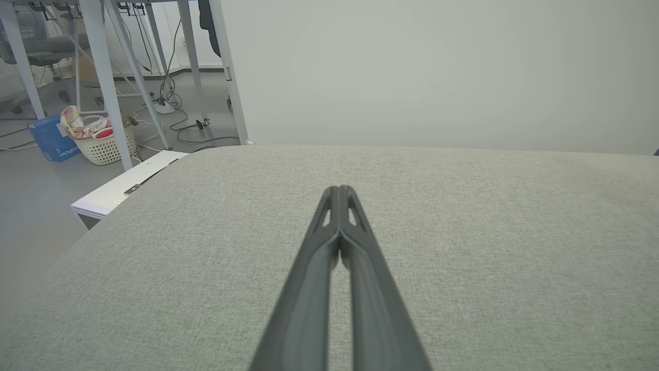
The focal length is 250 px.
Weighing the spot at 439,119 against the spot at 209,131 for camera distance, the nearer is the spot at 439,119.
The spot at 244,31 lies at a distance from the spot at 254,300 of about 61.4 centimeters.
From the spot at 194,222 to the spot at 209,131 it is 136.8 centimeters.
Measured from the camera, the spot at 254,300 is 21.9 centimeters away.
The range from the camera to the spot at 103,235 is 30.3 centimeters.
In this image, the depth of the spot at 152,82 is roughly 230.4 centimeters.
In the depth comparison of the spot at 194,222 and the spot at 244,31, the closer one is the spot at 194,222.
